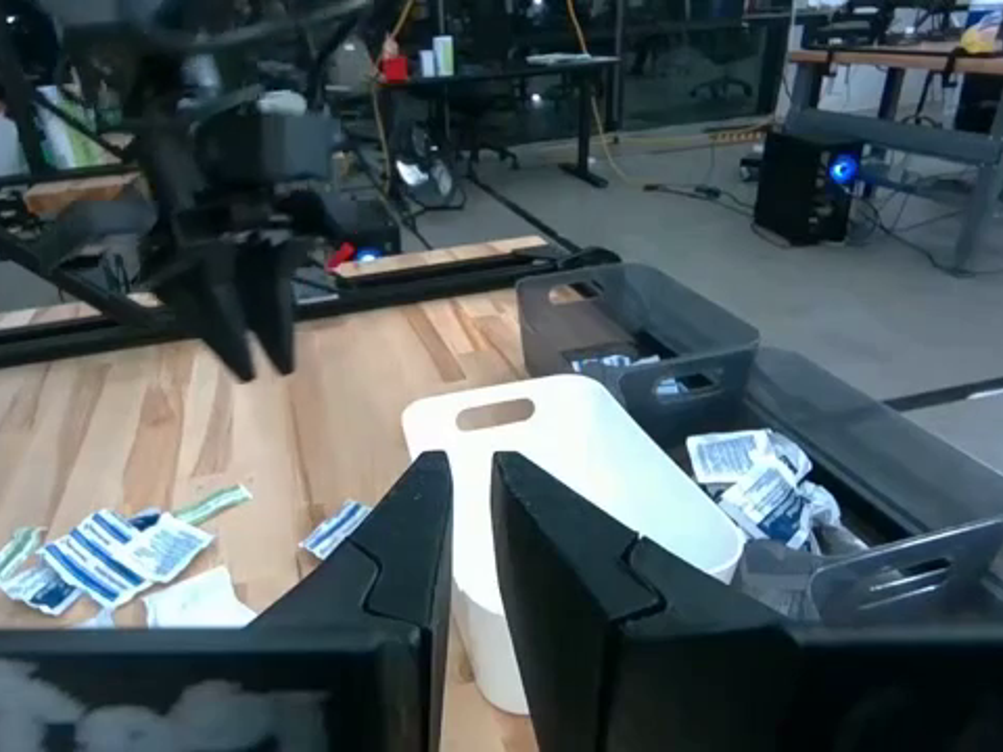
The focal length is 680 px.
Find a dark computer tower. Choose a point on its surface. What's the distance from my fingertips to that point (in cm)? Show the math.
Where the fingertips would meet: at (487, 490), depth ≈ 10.9 cm
Dark computer tower: at (811, 163), depth ≈ 292.9 cm
Ahead = object depth - fingertip depth = 292.9 - 10.9 = 282.0 cm
Right of the fingertips ≈ 168.9 cm
Down from the fingertips ≈ -93.9 cm
Total distance = √(ahead² + right² + down²) = √(282.0² + 168.9² + (-93.9)²) = 341.9 cm
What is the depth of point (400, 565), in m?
0.07
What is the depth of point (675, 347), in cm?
60.7
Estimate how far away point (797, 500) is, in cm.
38.3
